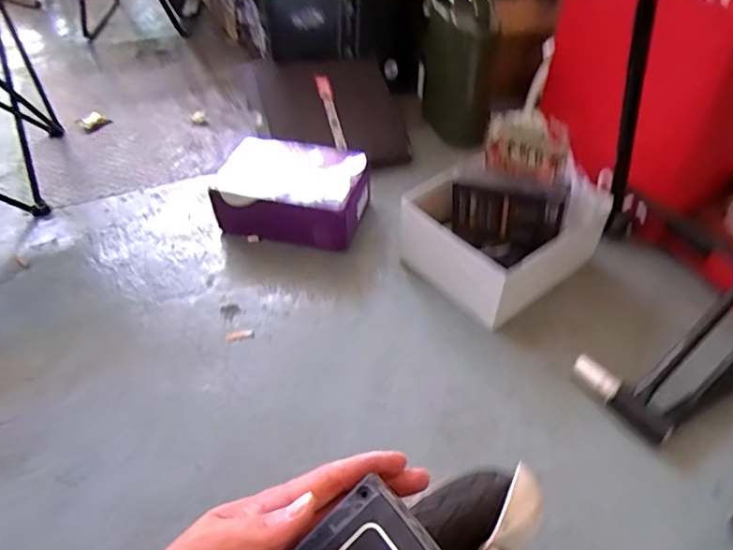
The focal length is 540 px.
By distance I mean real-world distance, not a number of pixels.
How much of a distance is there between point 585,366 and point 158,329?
0.819 metres

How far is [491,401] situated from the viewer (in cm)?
95.2

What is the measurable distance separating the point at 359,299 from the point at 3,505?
68.1 centimetres

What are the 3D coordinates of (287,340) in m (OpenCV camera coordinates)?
(-0.153, 0.131, 1.054)

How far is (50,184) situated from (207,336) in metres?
0.710

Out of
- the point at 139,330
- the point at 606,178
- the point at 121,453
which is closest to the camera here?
the point at 121,453

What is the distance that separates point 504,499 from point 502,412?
382 mm

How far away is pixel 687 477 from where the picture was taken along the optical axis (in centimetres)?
80.4

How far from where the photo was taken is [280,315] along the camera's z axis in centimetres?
111.0

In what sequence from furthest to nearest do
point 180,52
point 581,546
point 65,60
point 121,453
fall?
point 65,60
point 180,52
point 121,453
point 581,546

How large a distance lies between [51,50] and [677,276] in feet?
8.490

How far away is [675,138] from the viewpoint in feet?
3.615

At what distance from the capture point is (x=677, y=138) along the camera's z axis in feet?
3.615

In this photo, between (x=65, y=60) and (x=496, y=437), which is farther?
(x=65, y=60)

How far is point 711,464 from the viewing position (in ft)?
2.694

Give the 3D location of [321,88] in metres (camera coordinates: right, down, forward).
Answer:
(-0.126, -0.532, 1.568)

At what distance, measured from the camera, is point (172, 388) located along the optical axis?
3.174 feet

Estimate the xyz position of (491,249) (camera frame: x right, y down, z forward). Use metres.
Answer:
(0.264, -0.052, 1.119)

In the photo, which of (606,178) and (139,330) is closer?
(139,330)

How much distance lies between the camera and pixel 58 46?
2.336 metres

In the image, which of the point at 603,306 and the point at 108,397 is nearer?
the point at 108,397

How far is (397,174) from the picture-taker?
1559 millimetres

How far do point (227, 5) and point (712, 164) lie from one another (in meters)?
1.733
